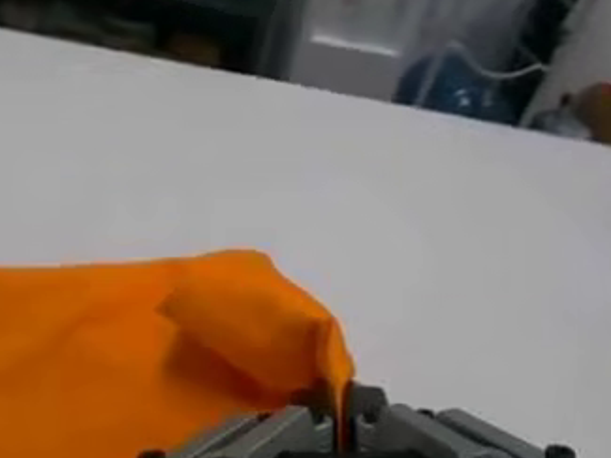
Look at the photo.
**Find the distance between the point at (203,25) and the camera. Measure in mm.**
The point at (203,25) sits 1764 millimeters from the camera.

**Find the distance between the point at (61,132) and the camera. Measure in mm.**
The point at (61,132) sits 497 millimeters from the camera.

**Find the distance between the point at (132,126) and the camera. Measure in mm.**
The point at (132,126) sits 528 millimeters from the camera.

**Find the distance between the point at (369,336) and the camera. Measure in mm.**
The point at (369,336) sits 426 millimeters from the camera.

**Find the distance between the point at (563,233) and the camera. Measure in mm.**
The point at (563,233) sits 587 millimeters from the camera.

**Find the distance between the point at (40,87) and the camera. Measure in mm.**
The point at (40,87) sits 532 millimeters from the camera.

